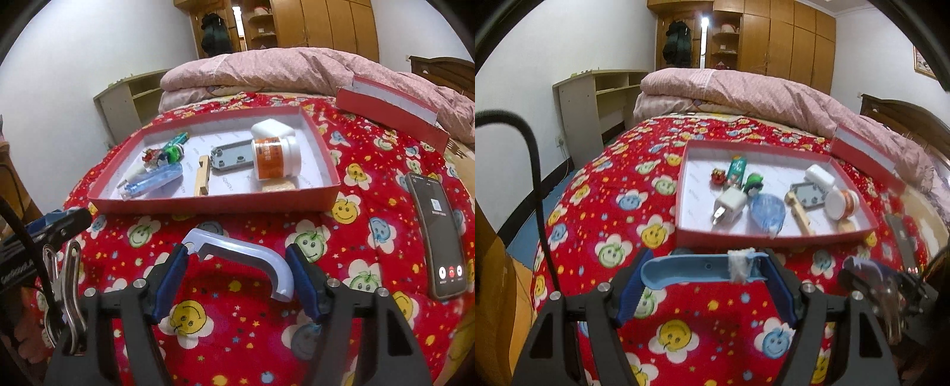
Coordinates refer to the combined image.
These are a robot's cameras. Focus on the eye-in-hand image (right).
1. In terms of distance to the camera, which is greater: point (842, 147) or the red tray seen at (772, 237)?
point (842, 147)
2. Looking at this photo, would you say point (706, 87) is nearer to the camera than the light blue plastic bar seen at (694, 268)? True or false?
False.
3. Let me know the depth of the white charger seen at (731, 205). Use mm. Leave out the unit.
188
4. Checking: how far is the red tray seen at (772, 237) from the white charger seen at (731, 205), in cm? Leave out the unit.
5.6
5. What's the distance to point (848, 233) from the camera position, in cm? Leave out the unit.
16.3
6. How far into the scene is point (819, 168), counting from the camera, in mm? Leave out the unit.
269
